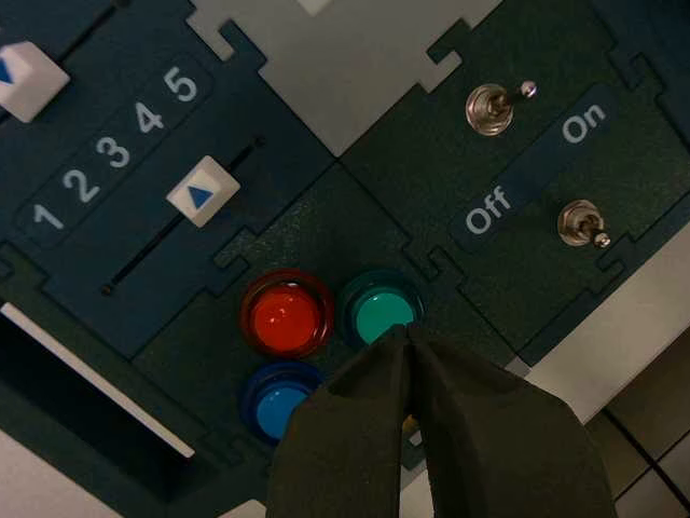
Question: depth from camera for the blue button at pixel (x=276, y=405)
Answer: About 16.3 centimeters

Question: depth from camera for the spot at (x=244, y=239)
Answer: About 16.0 centimeters

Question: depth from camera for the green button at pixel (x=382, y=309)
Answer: About 15.8 centimeters

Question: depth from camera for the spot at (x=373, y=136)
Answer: About 15.7 centimeters

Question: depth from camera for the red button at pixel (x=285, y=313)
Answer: About 15.6 centimeters

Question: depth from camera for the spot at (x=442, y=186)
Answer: About 16.2 centimeters

